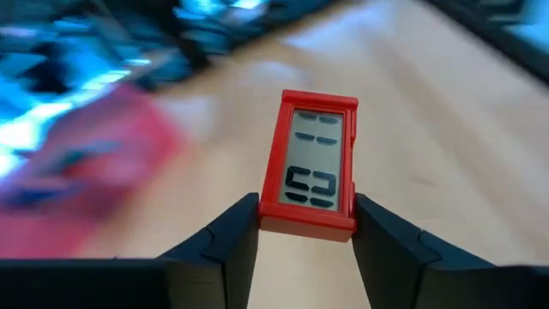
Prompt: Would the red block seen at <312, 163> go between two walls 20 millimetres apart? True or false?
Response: false

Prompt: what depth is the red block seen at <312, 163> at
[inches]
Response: about 4.4 inches

